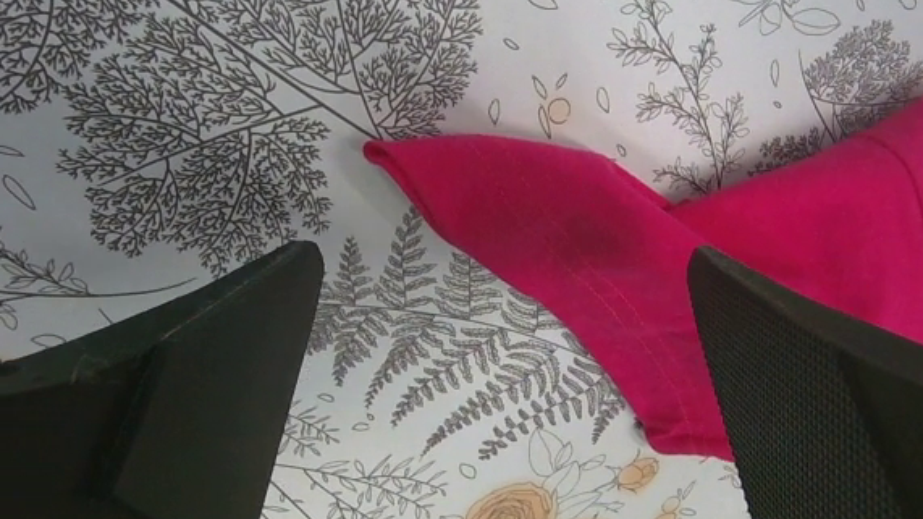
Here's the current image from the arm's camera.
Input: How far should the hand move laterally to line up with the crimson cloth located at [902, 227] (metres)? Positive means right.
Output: 0.132
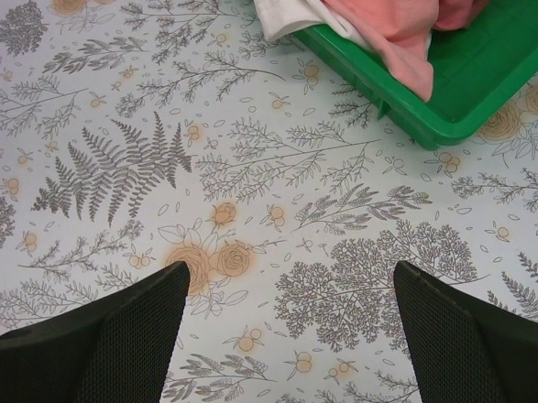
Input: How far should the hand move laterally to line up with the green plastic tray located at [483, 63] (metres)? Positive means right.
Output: 0.159
